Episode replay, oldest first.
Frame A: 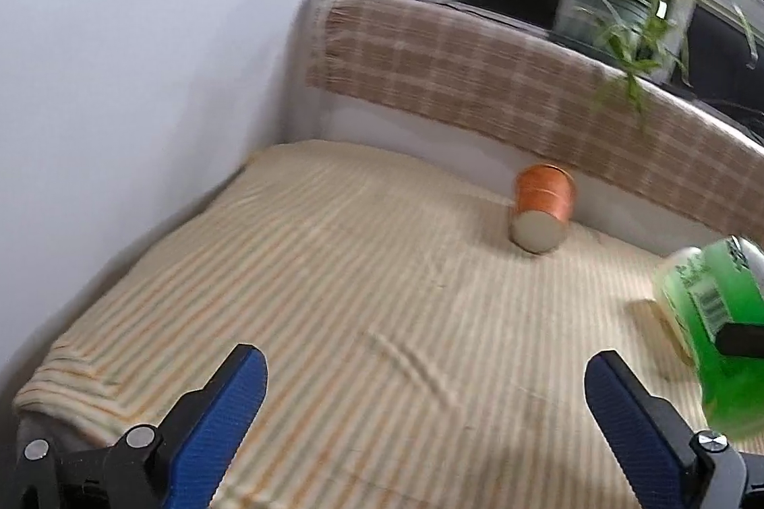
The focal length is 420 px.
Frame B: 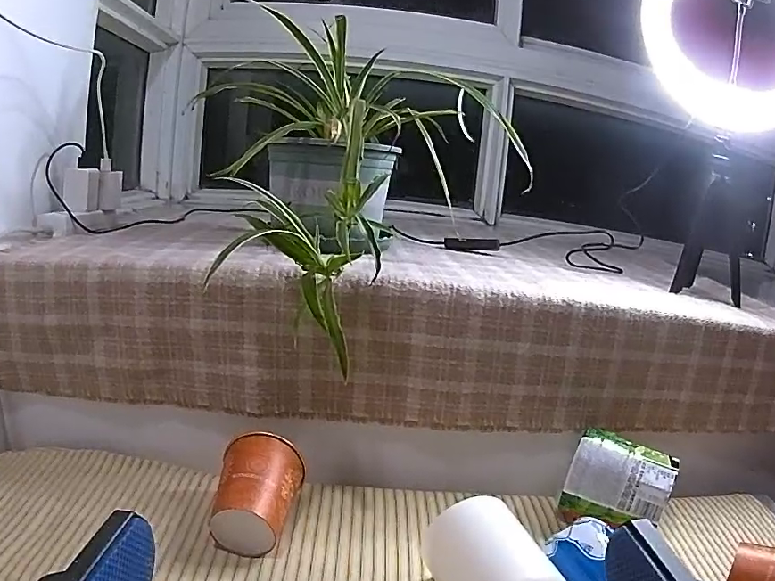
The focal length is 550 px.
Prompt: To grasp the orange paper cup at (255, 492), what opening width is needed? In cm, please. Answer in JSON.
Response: {"answer_cm": 6.1}

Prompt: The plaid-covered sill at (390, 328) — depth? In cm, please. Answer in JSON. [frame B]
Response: {"answer_cm": 47.4}

